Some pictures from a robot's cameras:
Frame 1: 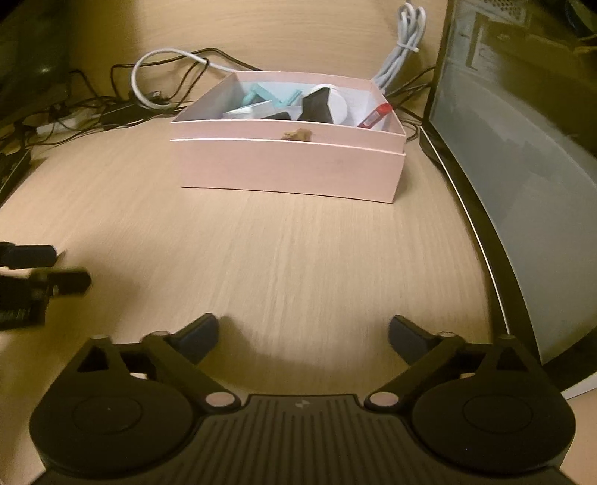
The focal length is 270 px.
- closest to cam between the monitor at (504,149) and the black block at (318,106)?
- the monitor
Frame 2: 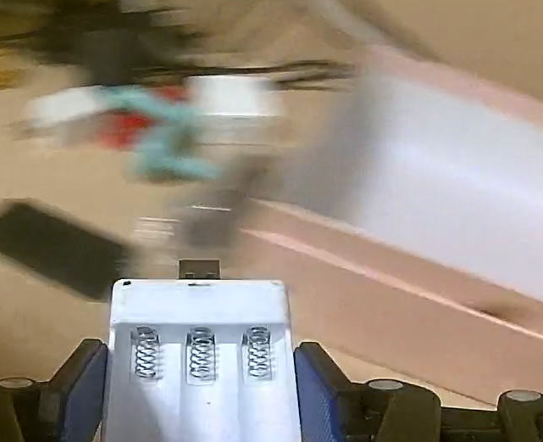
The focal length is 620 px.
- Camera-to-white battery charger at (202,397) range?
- approx. 0.122 metres
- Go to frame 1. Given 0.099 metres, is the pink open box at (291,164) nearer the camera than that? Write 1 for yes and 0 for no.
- 0
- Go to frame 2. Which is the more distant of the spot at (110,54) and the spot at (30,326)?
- the spot at (110,54)
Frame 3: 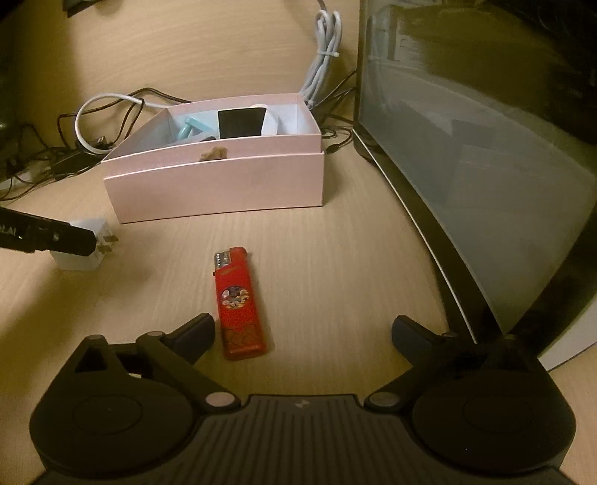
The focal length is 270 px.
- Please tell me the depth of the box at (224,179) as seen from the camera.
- approx. 0.218 metres
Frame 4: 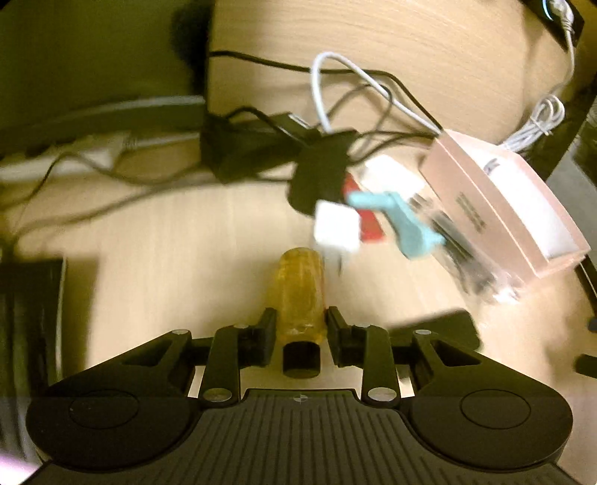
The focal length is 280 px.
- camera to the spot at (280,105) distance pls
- approx. 0.288 metres
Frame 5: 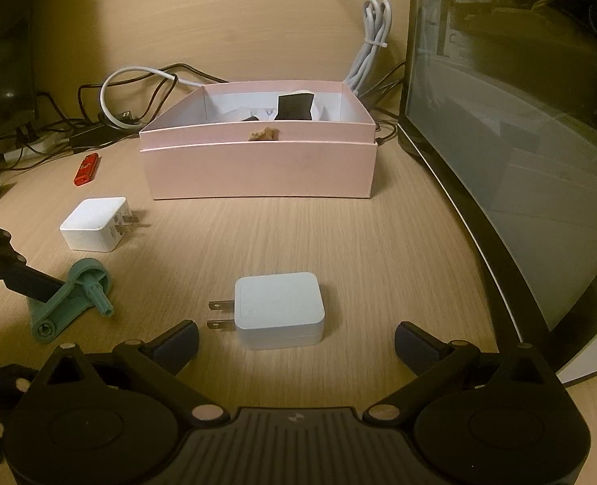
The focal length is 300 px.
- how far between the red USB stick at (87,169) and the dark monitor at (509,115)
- approx. 0.432 metres
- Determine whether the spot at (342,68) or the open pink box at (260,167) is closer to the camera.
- the open pink box at (260,167)
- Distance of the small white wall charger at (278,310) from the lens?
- approx. 0.142 metres
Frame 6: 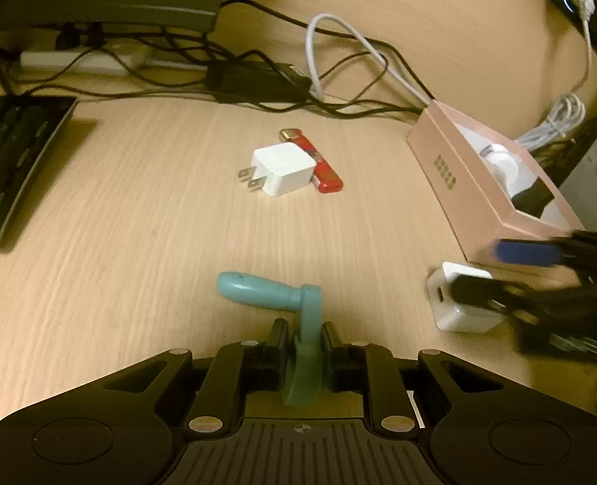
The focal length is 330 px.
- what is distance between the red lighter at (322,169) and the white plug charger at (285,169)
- approx. 0.046 metres
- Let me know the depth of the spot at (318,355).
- approx. 0.129 metres
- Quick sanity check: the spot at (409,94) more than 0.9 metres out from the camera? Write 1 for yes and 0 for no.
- 0
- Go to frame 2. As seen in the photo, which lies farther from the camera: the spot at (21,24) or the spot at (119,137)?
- the spot at (21,24)
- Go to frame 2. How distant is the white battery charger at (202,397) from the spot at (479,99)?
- approx. 0.339 metres
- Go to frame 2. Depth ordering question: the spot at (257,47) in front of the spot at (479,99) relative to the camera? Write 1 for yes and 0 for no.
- 0
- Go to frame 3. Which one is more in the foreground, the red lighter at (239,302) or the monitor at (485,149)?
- the monitor
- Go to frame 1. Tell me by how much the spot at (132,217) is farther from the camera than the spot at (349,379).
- approx. 0.077 metres
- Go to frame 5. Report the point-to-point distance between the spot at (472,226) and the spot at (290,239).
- approx. 0.131 metres
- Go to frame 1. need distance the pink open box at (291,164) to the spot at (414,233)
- approx. 0.116 metres
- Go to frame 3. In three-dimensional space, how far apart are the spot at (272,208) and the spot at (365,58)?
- approx. 0.230 metres
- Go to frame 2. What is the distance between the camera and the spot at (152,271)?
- approx. 0.318 metres
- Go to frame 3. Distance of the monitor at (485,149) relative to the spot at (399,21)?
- approx. 0.175 metres
